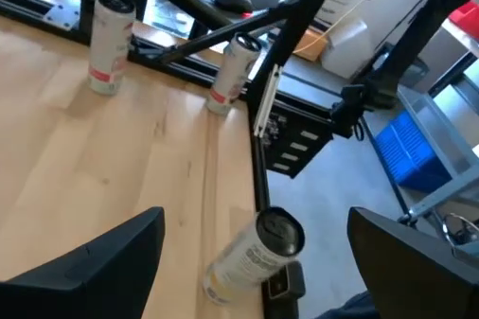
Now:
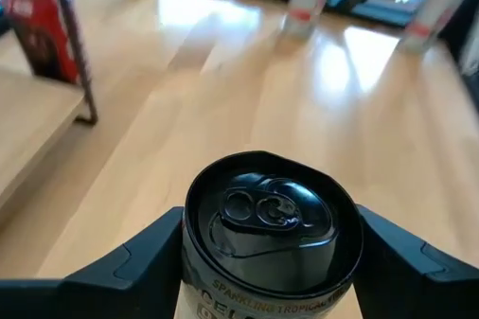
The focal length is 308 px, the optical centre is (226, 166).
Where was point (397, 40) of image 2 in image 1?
[203, 100]
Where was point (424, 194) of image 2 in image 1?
[177, 271]
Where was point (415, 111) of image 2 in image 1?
[197, 179]
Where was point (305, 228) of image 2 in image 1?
moved
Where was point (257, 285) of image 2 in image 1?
moved
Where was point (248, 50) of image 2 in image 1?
[35, 109]
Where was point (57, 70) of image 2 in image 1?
out of view
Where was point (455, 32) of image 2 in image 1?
[253, 98]
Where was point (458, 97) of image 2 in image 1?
[241, 163]
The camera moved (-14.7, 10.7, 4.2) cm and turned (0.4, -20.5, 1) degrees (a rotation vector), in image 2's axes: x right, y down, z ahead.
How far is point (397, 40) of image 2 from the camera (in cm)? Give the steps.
In image 1: (203, 100)
Lens distortion: small
Without the rotation = (203, 100) rotated by (-0.4, 20.5, -1) degrees = (314, 99)
Shift in x = 314 - 397 = -83 px
Pixels from centre = 314 - 226 = 88 px
Depth = (focal length · move right - pixels from centre · move ahead) / shift = (308 · (-14.7) - 88 · 4.2) / (-83) = (-4527.6 - 369.6) / (-83) = -4897.2 / (-83) = 59.0 cm
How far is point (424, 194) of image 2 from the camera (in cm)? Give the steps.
In image 1: (177, 271)
Lens distortion: small
Without the rotation = (177, 271) rotated by (-0.4, 20.5, -1) degrees = (290, 274)
Shift in x = 290 - 424 = -134 px
Pixels from centre = 290 - 226 = 64 px
Depth = (focal length · move right - pixels from centre · move ahead) / shift = (308 · (-14.7) - 64 · 4.2) / (-134) = (-4527.6 - 268.8) / (-134) = -4796.4 / (-134) = 35.8 cm
